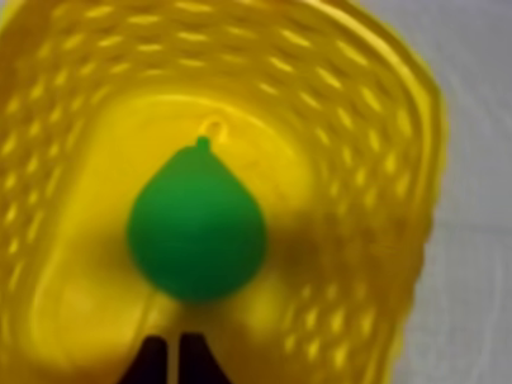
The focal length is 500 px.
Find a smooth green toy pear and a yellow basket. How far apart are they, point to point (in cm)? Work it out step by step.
Smooth green toy pear: pixel (197, 231), depth ≈ 25.3 cm
Yellow basket: pixel (19, 308), depth ≈ 23.0 cm
Offset across the image ≈ 9.5 cm
Depth offset = 25.3 - 23.0 = 2.3 cm
Total distance = √(offset across the image² + depth offset²) = √(9.5² + 2.3²) = 9.8 cm
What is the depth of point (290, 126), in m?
0.260
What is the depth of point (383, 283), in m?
0.179
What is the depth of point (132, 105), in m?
0.266
